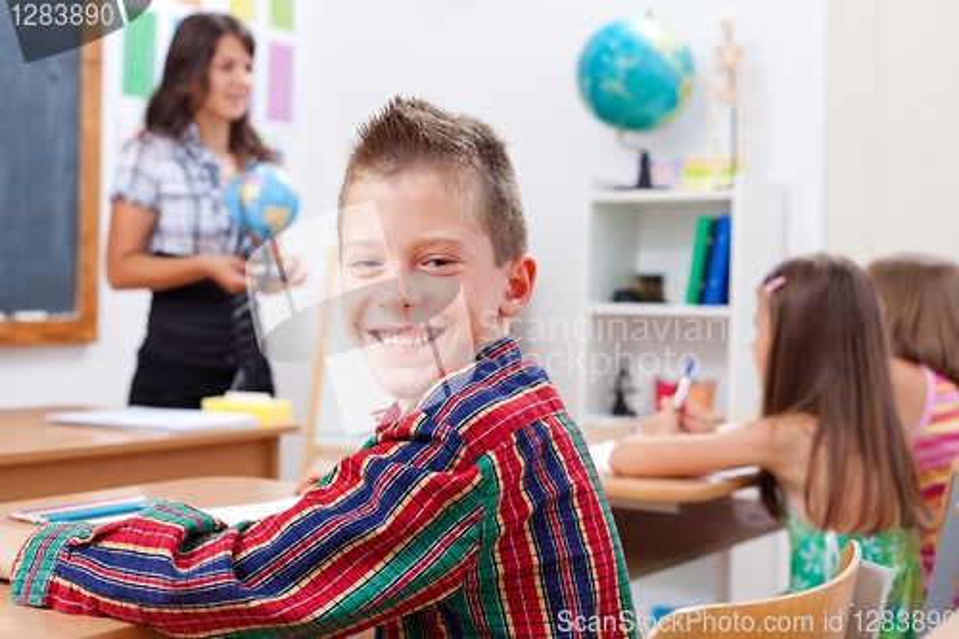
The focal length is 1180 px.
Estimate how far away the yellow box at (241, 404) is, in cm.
243.6
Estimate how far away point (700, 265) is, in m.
3.553
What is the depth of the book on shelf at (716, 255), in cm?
352.5
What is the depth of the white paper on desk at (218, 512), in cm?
141.8
